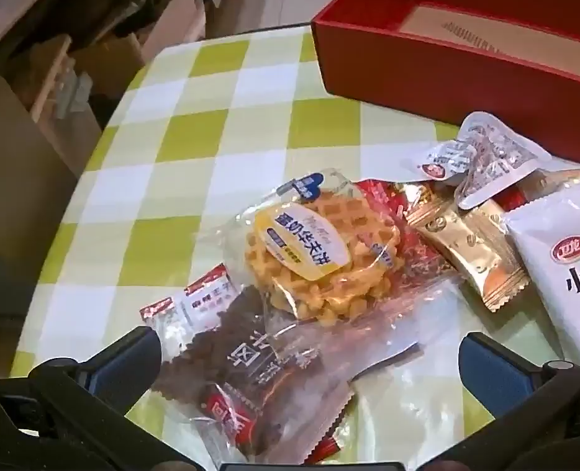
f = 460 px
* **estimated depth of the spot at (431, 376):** 22.0 cm
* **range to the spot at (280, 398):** 20.1 cm
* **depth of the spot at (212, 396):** 20.1 cm
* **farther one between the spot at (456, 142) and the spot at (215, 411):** the spot at (456, 142)
